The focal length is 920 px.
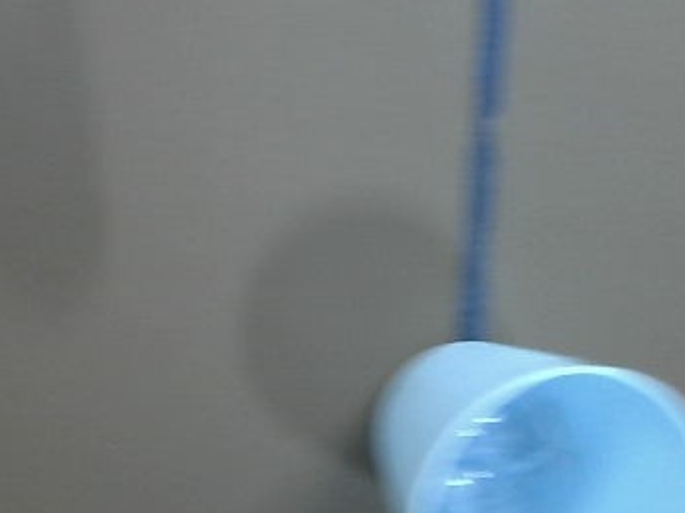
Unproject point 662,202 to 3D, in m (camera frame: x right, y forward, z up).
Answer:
(0.107, 0.316, 0.019)

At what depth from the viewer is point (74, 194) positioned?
0.28 m

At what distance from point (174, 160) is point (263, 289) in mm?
49

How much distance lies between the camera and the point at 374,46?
0.29 m

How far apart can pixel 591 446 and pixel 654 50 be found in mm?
131

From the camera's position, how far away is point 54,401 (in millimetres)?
283

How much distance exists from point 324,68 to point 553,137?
8.0cm

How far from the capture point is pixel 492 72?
0.983 feet

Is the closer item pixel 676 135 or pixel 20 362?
pixel 20 362

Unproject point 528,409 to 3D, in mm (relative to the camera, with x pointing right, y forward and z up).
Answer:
(59, 303, -48)

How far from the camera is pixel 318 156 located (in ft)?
0.96

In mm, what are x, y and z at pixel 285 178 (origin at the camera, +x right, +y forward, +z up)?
(-18, 290, 25)

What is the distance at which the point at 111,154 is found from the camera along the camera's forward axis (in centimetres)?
27.9

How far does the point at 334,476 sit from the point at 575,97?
0.15 metres

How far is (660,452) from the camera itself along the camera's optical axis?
25.2cm

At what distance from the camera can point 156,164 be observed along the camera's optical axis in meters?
0.28

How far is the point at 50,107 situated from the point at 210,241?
0.211 ft

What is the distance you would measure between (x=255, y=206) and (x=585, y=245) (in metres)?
0.11

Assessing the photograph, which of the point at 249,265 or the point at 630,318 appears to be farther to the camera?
the point at 630,318

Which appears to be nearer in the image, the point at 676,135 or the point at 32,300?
the point at 32,300

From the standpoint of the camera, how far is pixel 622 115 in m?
0.31
